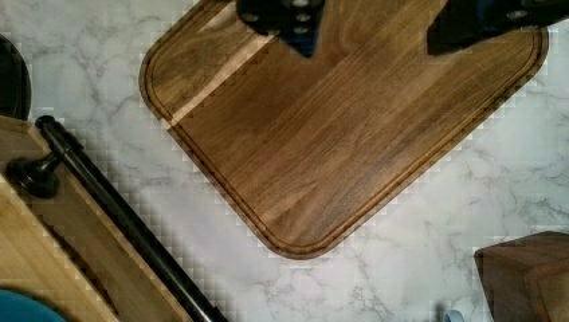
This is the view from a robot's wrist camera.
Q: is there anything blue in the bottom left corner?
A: yes, a blue curved object
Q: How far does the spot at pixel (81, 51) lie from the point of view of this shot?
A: 51.3 centimetres.
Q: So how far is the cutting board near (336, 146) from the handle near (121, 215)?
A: 22.9 centimetres.
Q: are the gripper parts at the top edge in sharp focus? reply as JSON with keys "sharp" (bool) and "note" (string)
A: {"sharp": false, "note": "the dark gripper parts at the top look blurry"}
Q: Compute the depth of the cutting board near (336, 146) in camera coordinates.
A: 45.6 centimetres.
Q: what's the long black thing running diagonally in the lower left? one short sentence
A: It's a black bar handle mounted on a wooden front.
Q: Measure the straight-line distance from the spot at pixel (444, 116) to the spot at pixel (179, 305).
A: 35.6 centimetres.
